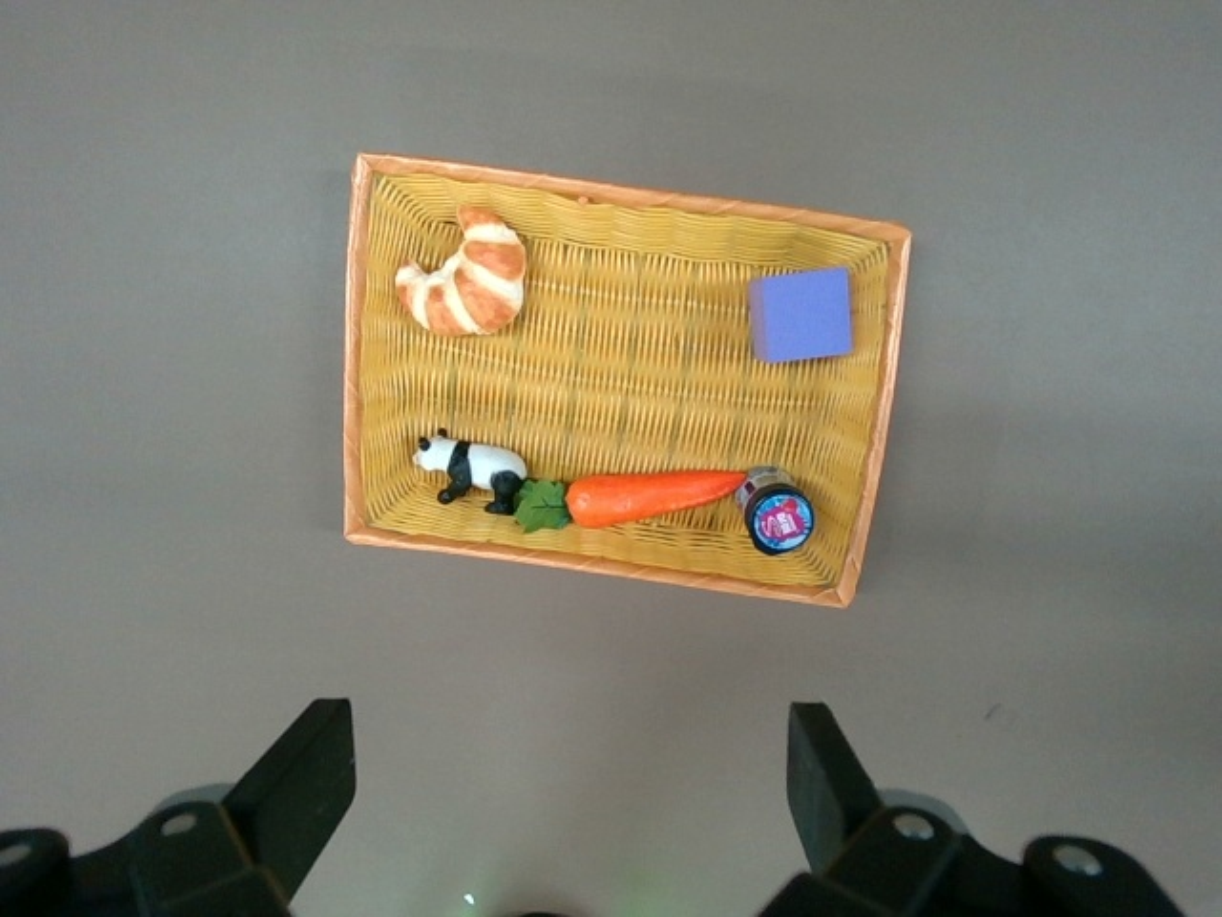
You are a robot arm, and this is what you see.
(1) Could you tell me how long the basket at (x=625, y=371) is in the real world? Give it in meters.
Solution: about 0.399m
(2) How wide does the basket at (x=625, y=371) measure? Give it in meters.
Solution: about 0.278m
